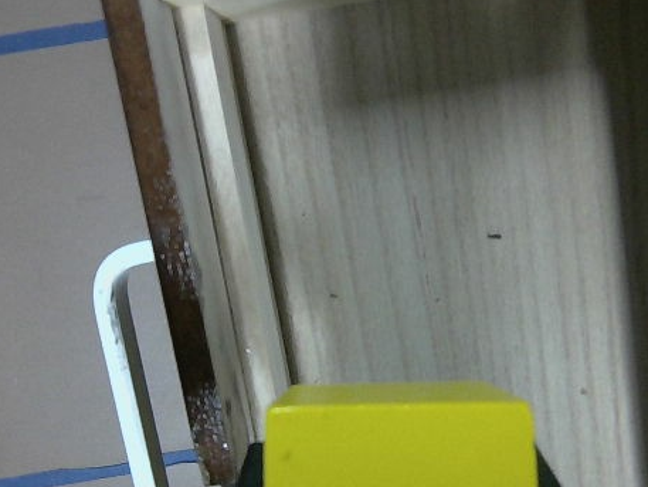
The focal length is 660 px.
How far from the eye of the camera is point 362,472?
0.416ft

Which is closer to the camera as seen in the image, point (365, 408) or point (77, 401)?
point (365, 408)

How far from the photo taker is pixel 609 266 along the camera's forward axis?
0.813 ft

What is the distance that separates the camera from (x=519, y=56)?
0.233 meters

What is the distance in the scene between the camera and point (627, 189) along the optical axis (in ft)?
0.792

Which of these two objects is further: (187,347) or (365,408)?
(187,347)

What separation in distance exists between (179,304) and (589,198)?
0.156 m

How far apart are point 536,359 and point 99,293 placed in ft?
0.532

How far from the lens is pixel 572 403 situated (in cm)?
25.9

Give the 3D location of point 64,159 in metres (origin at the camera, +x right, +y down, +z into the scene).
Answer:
(-0.142, -0.046, 0.367)

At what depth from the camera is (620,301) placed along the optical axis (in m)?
0.251

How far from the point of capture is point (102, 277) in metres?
0.211

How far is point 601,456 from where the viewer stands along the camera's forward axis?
0.264 m

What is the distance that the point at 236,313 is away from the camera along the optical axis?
204mm

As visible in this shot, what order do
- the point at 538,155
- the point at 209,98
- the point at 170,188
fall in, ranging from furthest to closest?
the point at 538,155 → the point at 209,98 → the point at 170,188

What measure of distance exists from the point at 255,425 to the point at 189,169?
83 millimetres

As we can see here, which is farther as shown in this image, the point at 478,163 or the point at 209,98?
the point at 478,163

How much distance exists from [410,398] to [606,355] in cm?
15.4

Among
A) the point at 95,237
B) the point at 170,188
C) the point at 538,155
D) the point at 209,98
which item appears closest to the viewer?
the point at 170,188

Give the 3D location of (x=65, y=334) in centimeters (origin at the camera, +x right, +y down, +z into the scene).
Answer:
(-14.9, 5.2, 38.8)

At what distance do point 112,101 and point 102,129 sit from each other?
0.054 ft

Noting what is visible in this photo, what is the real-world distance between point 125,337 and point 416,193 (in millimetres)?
113

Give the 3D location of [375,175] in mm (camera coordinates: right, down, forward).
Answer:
(19, -25, 243)
